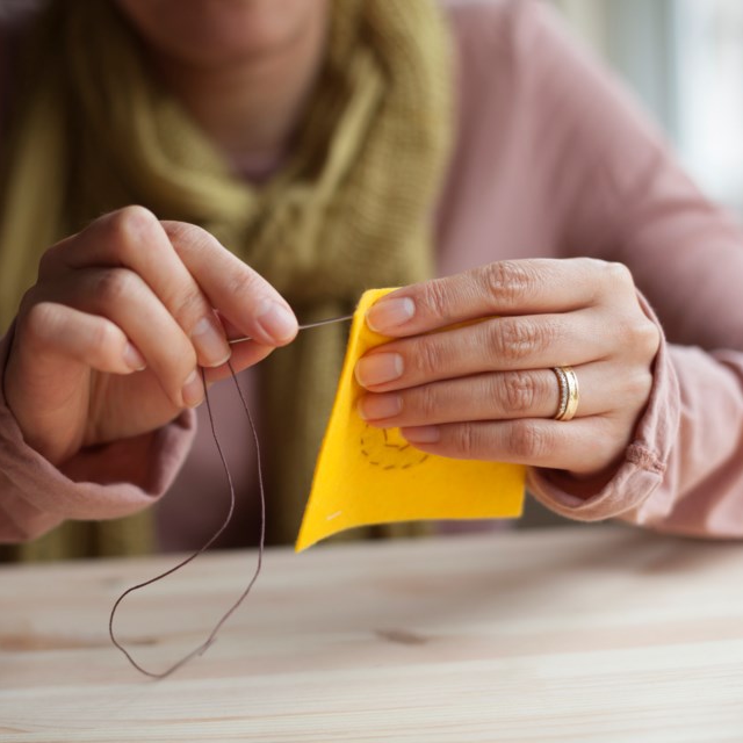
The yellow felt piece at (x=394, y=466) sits 55.0cm from the camera.
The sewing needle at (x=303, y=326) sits 48.6cm from the camera.
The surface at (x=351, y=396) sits 52.2cm from the camera.
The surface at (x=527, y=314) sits 53.3cm from the camera.
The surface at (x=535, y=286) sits 52.6cm from the camera.
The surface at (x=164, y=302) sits 50.8cm from the camera.
